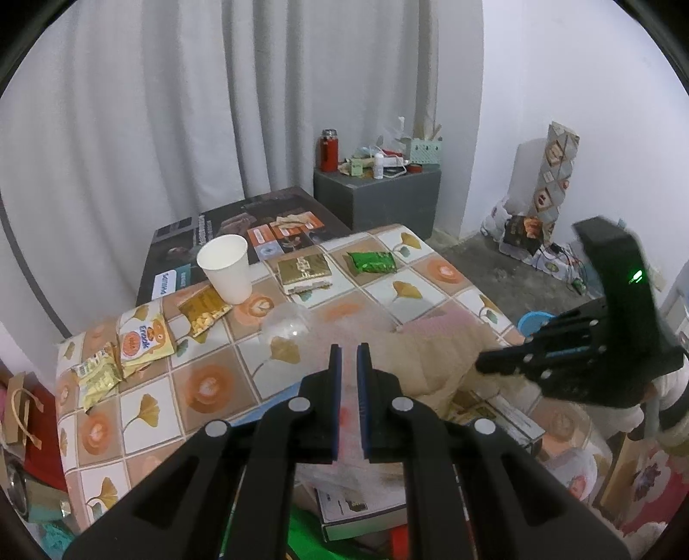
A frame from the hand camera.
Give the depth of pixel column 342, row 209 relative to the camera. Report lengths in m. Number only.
1.019
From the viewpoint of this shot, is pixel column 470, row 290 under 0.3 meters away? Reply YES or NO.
NO
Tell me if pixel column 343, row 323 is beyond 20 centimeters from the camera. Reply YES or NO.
YES
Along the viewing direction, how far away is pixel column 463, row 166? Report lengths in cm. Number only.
114.2
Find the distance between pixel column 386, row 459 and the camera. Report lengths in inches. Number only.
2.5
